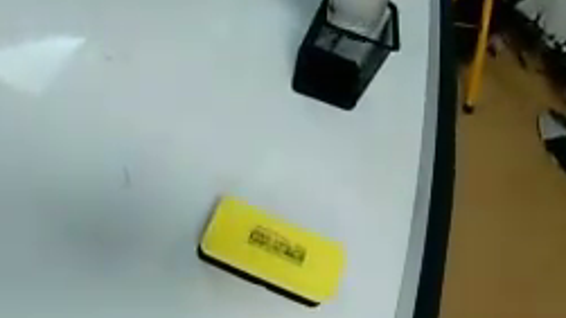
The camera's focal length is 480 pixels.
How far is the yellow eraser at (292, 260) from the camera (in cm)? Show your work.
Actual size ≈ 11.1 cm
Edges: (207, 224), (340, 281)
Size in the image = √((340 - 207)² + (281 - 224)²) = 145 px
Distance from the camera = focal length · actual size / size in the image = 480 · 11.1 / 145 = 36.7 cm
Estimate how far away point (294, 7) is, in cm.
56.4
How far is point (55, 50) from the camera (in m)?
0.45
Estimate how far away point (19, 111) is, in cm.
40.2
